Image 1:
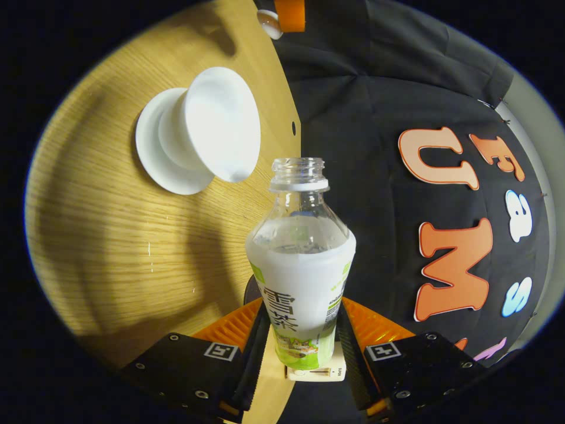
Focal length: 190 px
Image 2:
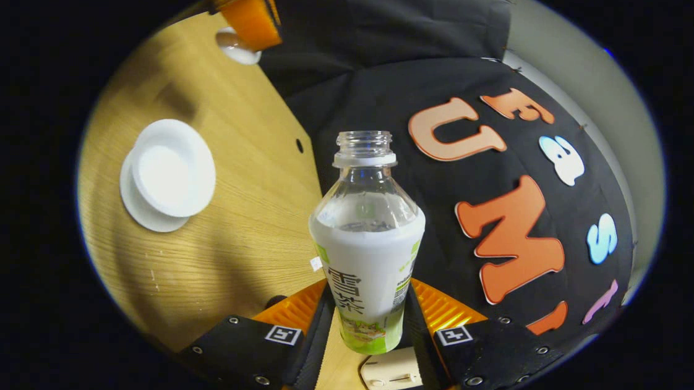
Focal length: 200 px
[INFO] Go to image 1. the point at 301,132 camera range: 62.8 centimetres
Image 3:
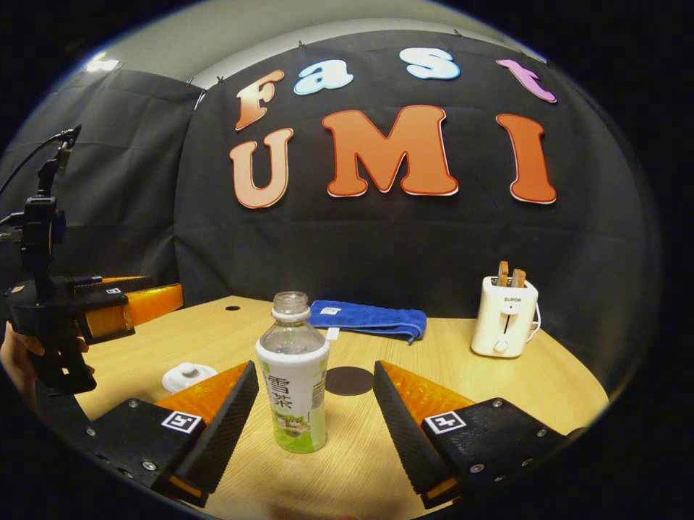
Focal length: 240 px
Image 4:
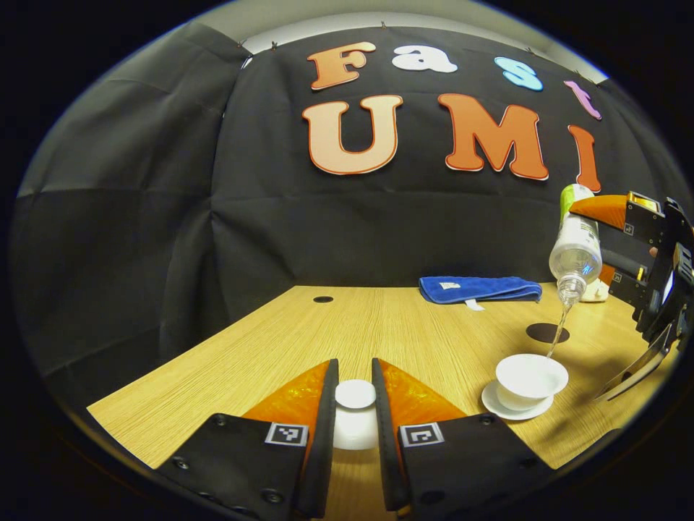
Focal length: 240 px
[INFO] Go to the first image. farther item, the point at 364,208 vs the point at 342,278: the point at 364,208
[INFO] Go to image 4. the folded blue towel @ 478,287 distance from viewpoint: 56.1 centimetres
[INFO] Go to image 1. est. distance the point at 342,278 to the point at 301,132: 65.7 centimetres
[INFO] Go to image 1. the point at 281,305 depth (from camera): 8.7 centimetres
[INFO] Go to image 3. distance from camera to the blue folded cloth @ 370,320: 52.2 centimetres
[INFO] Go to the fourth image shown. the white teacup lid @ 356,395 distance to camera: 9.9 centimetres
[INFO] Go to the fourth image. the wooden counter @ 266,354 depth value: 31.8 centimetres
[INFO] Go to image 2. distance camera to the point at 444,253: 41.4 centimetres
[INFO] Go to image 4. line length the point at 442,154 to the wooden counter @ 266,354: 69.5 centimetres
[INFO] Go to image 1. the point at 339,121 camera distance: 57.9 centimetres
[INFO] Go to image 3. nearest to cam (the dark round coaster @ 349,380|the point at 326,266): the dark round coaster @ 349,380
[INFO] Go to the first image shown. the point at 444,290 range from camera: 32.8 centimetres
